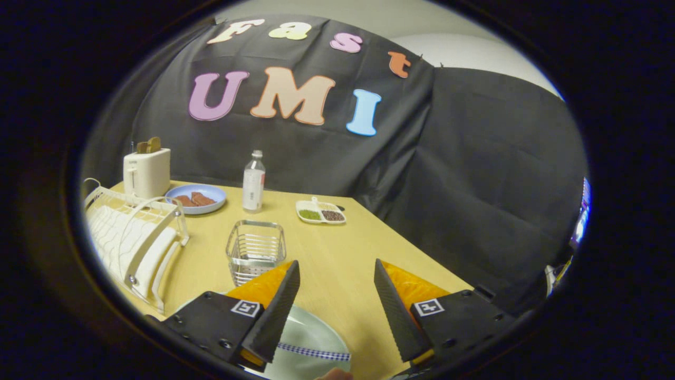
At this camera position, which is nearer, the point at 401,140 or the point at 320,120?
the point at 320,120

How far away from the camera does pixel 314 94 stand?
27.46 inches

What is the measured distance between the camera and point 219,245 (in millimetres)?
297

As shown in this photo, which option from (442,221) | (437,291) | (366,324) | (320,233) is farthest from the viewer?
(442,221)

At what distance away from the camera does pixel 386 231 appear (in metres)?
0.59

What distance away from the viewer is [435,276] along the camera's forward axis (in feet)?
1.12

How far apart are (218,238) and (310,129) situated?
682 mm

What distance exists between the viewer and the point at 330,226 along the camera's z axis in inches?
21.59

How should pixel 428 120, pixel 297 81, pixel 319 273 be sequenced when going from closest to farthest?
pixel 319 273, pixel 297 81, pixel 428 120

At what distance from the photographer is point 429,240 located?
2.828 ft

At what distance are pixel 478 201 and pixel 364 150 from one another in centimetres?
68.7

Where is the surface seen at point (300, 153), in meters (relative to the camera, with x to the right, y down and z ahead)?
(-0.194, -0.242, 0.806)

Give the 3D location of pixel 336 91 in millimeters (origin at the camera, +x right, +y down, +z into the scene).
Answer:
(-17, -628, 735)

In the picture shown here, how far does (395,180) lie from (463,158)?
0.46 m

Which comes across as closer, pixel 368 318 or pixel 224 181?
pixel 368 318

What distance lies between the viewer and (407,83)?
0.84 metres

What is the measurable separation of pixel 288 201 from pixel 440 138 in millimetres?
973

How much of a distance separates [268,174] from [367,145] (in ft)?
1.79

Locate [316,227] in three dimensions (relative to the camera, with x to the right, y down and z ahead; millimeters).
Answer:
(-72, 108, 519)

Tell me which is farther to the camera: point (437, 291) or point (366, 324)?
point (366, 324)

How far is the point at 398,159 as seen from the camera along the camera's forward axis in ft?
3.33

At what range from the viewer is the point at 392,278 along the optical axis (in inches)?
4.24

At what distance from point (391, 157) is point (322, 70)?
2.320ft
